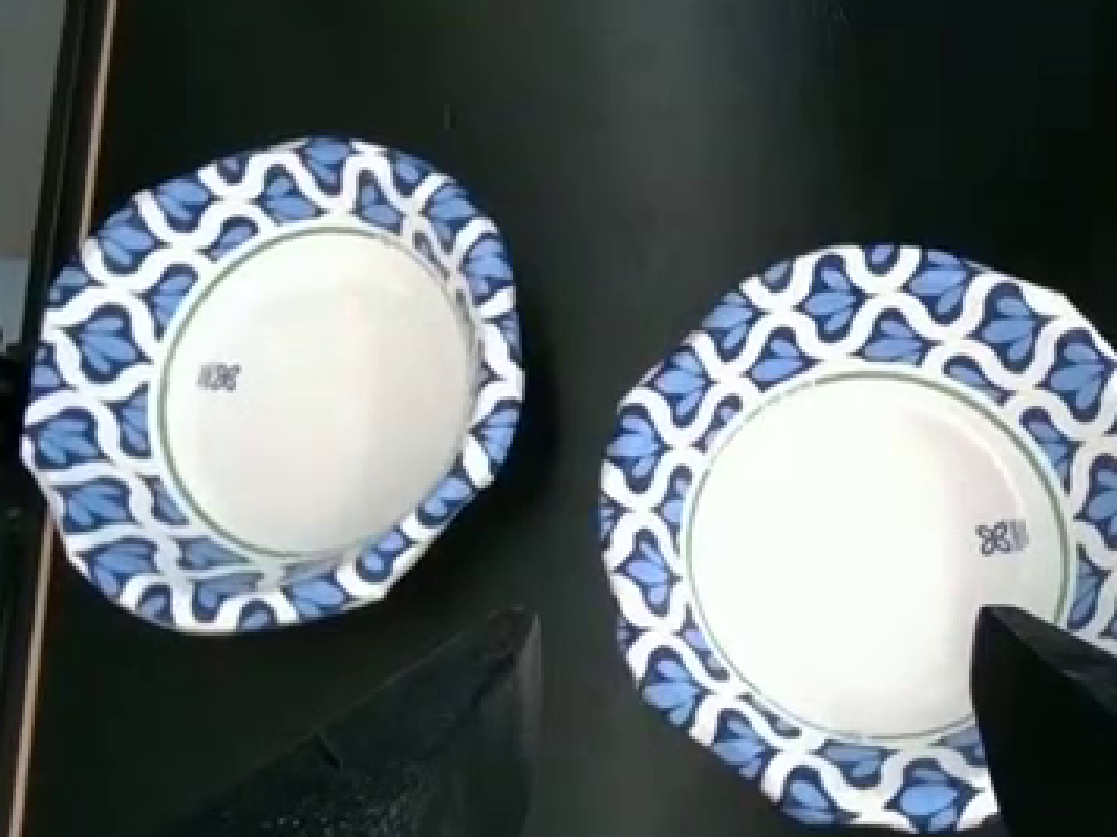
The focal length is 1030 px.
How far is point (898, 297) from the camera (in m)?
0.348
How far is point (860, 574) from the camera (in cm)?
35.9
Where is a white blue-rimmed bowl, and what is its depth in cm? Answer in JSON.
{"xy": [272, 413], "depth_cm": 39.9}
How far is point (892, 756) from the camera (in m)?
0.320
